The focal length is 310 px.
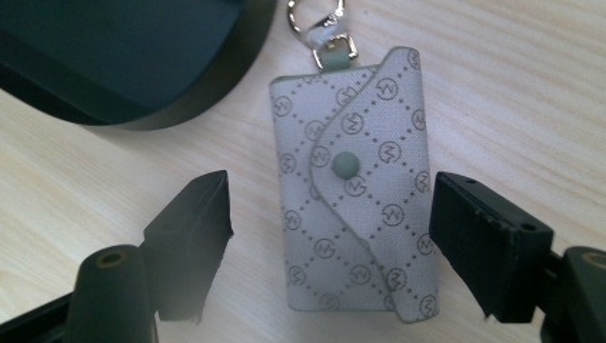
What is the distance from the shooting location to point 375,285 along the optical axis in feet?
0.417

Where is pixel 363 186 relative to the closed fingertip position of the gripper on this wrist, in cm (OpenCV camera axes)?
(1.5, -0.1, 0.8)

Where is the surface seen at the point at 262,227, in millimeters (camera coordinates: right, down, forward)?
(-20, 28, 156)

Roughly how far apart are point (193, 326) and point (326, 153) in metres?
0.120

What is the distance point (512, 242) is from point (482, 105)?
0.302 ft

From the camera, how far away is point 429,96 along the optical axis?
14.0 cm

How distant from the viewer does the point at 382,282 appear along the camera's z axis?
0.126m

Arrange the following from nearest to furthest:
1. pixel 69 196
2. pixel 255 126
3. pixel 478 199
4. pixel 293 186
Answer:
pixel 478 199, pixel 293 186, pixel 255 126, pixel 69 196

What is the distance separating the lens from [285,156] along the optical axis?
0.133 meters

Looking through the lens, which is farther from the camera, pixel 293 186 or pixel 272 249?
pixel 272 249

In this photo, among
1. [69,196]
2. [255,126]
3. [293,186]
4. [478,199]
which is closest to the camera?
[478,199]

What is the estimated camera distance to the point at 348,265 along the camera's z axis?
0.128 m

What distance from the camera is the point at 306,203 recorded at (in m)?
0.130

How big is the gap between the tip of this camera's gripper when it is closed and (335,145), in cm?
1.9

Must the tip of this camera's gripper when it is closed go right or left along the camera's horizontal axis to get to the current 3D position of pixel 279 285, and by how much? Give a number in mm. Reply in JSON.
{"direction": "left", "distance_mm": 20}

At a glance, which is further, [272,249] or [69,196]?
[69,196]

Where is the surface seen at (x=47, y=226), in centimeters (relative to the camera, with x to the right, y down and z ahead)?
(-14.8, 3.2, 17.9)

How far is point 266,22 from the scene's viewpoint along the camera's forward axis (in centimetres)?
14.5

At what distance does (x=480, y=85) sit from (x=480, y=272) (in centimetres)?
9.5

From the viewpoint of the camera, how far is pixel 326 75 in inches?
5.05

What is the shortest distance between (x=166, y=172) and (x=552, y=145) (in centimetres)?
18.2

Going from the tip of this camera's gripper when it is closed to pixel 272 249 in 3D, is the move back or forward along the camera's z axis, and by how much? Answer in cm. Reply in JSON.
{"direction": "forward", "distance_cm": 4.3}

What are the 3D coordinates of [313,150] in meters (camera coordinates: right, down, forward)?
(0.004, -0.008, 0.122)

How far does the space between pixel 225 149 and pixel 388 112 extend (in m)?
0.083

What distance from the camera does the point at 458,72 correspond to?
5.39 inches

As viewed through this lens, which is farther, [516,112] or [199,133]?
[199,133]

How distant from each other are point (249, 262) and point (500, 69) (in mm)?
147
